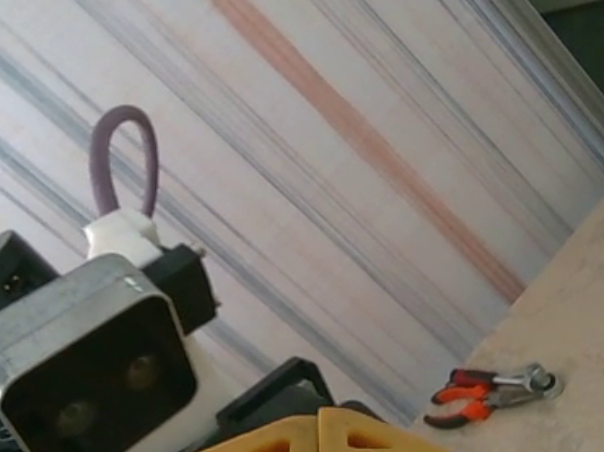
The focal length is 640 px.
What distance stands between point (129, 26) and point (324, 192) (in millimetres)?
300

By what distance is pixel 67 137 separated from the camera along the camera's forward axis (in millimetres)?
720

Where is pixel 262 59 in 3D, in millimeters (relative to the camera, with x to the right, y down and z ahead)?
(-46, -198, 757)

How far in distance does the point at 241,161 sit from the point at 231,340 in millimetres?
223

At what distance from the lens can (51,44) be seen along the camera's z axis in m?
0.70

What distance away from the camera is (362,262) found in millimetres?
830

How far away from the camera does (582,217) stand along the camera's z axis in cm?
89.5

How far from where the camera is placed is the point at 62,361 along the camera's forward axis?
0.480 ft

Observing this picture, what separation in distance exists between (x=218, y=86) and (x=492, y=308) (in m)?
0.48

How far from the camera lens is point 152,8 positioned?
717mm

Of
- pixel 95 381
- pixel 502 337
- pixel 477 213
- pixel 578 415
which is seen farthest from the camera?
pixel 477 213

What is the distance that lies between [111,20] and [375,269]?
1.434 feet

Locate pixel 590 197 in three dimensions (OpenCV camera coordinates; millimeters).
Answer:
(406, -40, 891)

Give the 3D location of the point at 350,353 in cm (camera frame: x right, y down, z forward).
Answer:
(6.5, 16.7, 84.6)

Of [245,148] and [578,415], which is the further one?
[245,148]

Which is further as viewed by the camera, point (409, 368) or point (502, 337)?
point (409, 368)

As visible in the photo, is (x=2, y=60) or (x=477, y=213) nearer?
(x=2, y=60)

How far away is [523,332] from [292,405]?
0.63 metres

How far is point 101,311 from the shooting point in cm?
15.3

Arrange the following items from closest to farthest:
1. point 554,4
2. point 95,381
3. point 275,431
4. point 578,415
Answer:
point 275,431, point 95,381, point 578,415, point 554,4

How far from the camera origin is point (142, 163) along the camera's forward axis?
744 mm

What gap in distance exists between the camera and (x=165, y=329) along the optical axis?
0.16 metres

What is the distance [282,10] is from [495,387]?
49.9 centimetres
